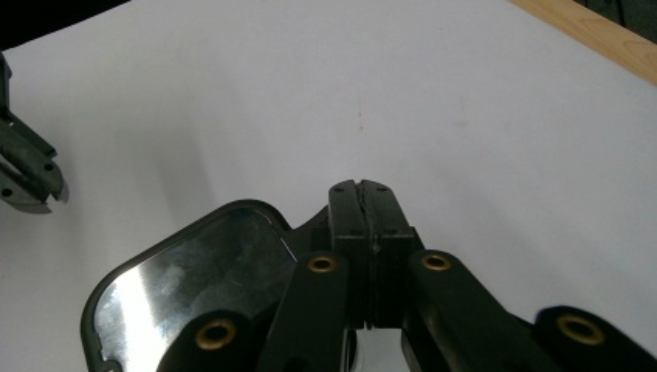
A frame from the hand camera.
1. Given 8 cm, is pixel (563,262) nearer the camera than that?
no
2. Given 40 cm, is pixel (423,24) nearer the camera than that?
yes
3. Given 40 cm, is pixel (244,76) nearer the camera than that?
yes
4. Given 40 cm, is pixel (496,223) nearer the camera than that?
yes
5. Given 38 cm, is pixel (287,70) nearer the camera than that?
yes
